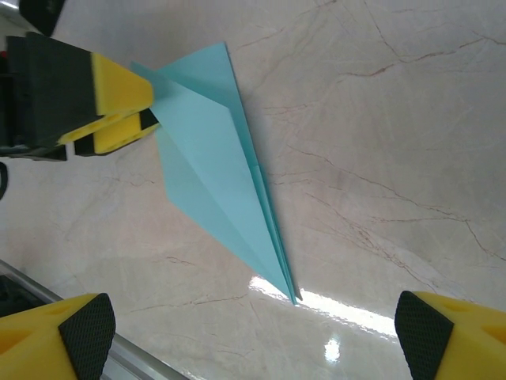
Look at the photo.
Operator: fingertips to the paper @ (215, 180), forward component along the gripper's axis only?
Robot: 5.1 inches
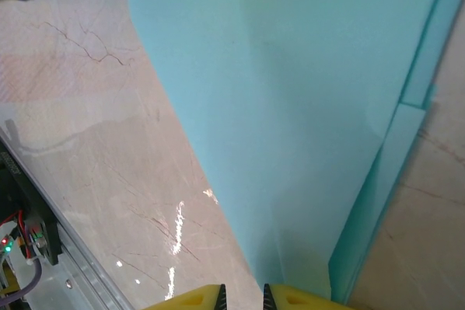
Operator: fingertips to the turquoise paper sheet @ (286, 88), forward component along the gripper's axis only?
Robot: 0.2 inches
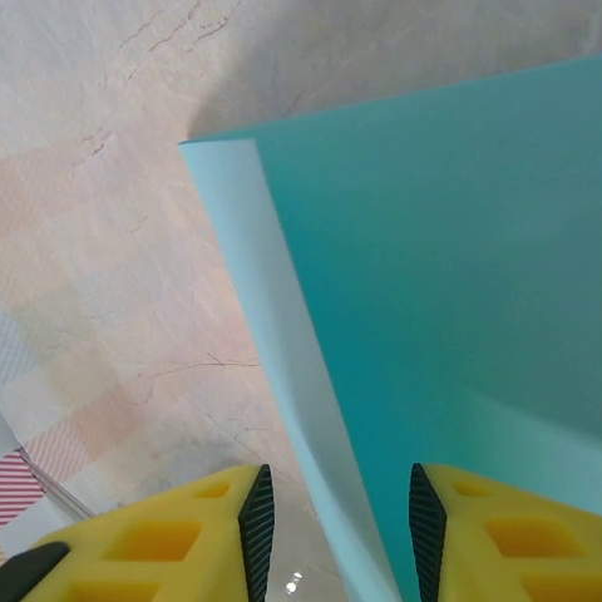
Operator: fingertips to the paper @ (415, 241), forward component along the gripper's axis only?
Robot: 0.9 inches
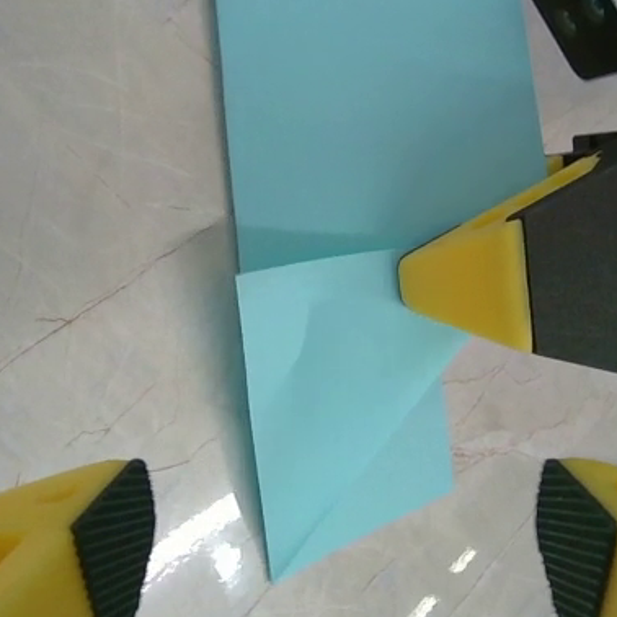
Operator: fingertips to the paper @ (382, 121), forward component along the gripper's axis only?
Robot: 5.1 inches
